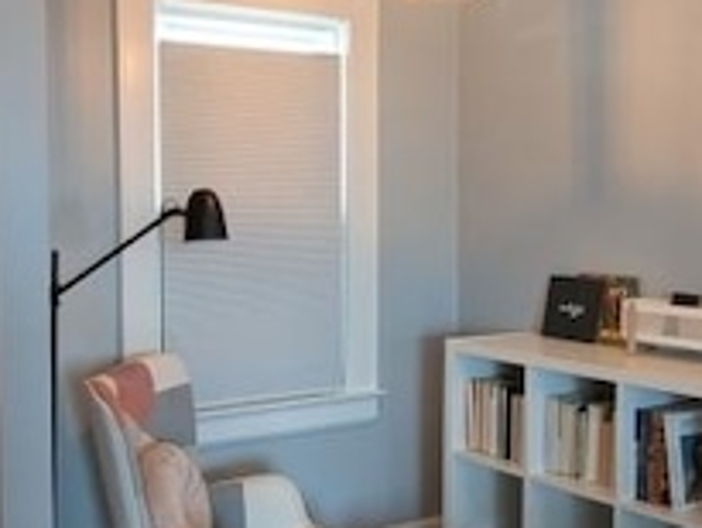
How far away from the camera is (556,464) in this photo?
314cm

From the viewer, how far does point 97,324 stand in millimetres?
3140

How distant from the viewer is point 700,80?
3087 mm

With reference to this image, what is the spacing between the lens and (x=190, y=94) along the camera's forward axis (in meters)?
3.28

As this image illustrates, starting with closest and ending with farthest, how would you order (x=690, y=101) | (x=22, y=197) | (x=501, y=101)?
1. (x=22, y=197)
2. (x=690, y=101)
3. (x=501, y=101)

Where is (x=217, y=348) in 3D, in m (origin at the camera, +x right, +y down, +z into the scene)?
(-0.43, 0.27, 3.38)

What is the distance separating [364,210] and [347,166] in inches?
6.6

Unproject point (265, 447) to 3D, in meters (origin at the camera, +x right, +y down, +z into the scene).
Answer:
(-0.29, 0.61, 3.52)

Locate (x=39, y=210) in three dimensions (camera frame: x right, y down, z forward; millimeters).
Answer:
(-677, -116, 2290)

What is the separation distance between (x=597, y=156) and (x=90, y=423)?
176 cm

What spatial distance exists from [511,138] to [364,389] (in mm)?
1007

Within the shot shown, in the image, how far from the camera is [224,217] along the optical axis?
328 centimetres

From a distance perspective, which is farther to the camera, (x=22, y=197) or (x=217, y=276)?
(x=217, y=276)

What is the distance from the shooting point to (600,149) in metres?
3.38

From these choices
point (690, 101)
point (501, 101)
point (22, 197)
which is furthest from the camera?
point (501, 101)

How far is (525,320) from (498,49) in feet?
3.12

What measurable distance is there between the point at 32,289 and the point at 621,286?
6.01 ft

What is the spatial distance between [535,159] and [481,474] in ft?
3.49

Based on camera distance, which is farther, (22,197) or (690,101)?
(690,101)

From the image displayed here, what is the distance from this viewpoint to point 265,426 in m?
3.47

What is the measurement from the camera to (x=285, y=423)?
3521 mm

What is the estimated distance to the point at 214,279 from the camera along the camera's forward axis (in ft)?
11.0
